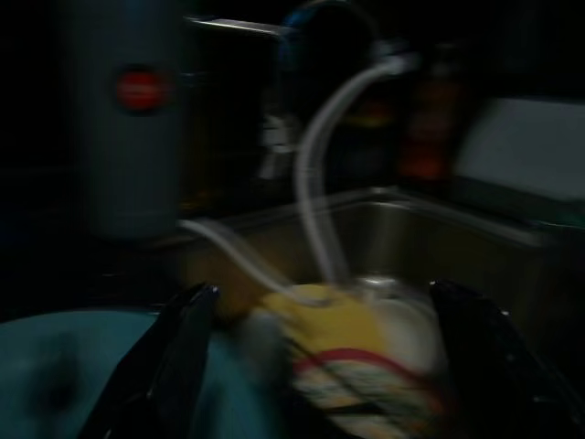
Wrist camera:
### Is the distance from the camera to point <320, 387> greater than the distance to point <236, 422>?
yes

### Along the viewing direction, how far away is point <395, 260>? (in centimeters)
73.8

### Could you figure out which of point <165, 420> and point <383, 191> is farther away?
point <383, 191>

### Where along the depth axis is point <228, 405>, counting from the camera? (in centimeters)
20.6

### Report the point-to-point distance between point <395, 260> and point <357, 200>. (in centimeters)
16.4

### How far into the scene is point <357, 200>, counting from the camera? (in centimeters)
66.1

### Roughly how far is point <383, 191> from point <228, 405> in the actual scene? (in centimeters)
56.9

### From point <165, 420>, how far is point <320, 387>? (in centimeters)
46.3

